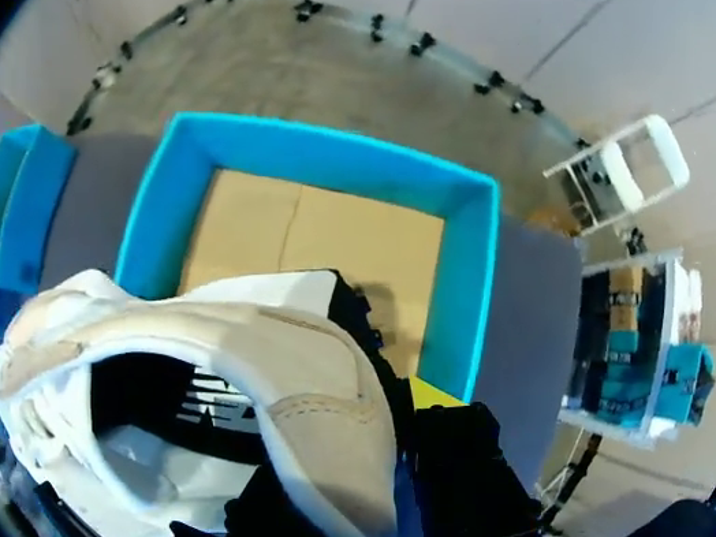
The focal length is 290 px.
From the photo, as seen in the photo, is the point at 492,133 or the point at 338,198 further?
the point at 492,133

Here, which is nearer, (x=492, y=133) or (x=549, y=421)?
(x=549, y=421)

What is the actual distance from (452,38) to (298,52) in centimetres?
92.6

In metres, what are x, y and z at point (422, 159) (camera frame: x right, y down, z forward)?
(0.064, -0.111, 0.271)

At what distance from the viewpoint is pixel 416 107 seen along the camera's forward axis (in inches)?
52.28

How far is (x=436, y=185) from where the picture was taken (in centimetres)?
31.4

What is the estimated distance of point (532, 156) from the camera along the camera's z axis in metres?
1.400

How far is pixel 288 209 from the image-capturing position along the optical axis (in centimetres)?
38.4

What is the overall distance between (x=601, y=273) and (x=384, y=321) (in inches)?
49.99

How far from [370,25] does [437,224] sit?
72.37 inches

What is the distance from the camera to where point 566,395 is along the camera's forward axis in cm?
109.2

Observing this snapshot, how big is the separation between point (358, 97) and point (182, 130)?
1.274 meters

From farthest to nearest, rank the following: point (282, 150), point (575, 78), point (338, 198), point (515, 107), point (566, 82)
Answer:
point (515, 107) → point (566, 82) → point (575, 78) → point (338, 198) → point (282, 150)

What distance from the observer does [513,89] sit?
1.413m

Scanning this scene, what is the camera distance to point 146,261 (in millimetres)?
265

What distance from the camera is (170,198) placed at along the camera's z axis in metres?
0.286

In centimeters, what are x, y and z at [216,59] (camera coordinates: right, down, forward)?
(-89.4, -125.5, 124.6)

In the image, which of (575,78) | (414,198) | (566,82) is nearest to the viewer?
(414,198)

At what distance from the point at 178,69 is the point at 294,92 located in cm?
88.6

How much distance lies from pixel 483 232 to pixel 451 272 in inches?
3.05

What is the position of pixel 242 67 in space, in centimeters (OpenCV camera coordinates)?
(-68.9, -113.6, 125.4)

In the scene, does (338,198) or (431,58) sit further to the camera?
(431,58)

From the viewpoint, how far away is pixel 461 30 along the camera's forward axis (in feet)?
3.859
